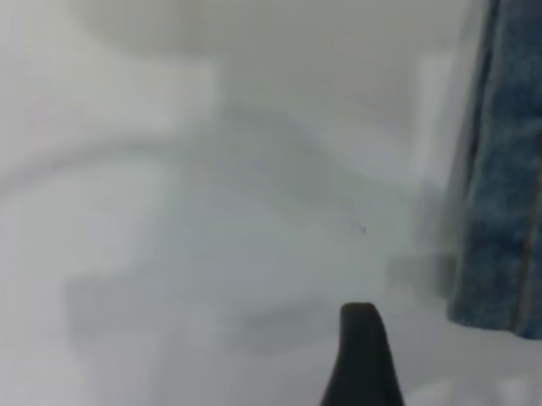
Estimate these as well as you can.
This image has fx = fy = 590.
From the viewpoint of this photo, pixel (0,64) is 5.6 inches away.
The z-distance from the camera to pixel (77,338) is 6.2 inches.
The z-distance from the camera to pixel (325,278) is 6.4 inches.
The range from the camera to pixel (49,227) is 6.0 inches.
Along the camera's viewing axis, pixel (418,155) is 6.2 inches out.
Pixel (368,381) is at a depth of 3.7 inches.
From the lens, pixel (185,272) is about 6.2 inches away.
